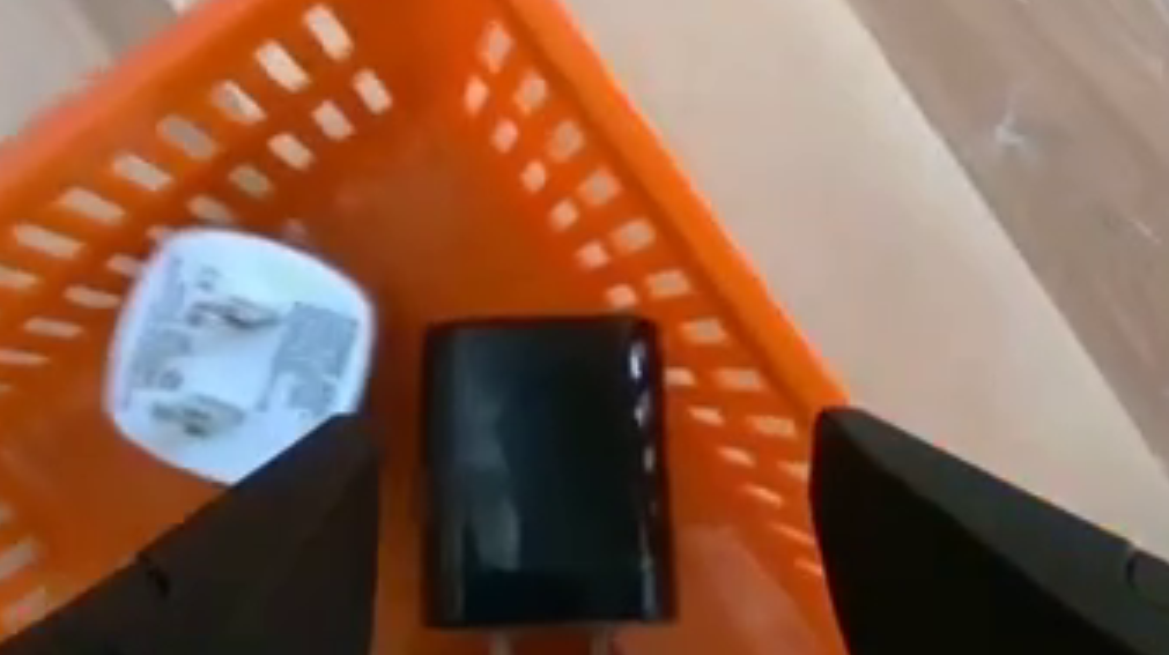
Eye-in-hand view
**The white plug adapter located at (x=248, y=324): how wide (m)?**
0.032 metres.

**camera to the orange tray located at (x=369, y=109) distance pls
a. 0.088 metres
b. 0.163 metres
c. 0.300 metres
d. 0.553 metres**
b

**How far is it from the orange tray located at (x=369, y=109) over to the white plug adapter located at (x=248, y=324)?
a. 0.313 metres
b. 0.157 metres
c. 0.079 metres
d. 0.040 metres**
d

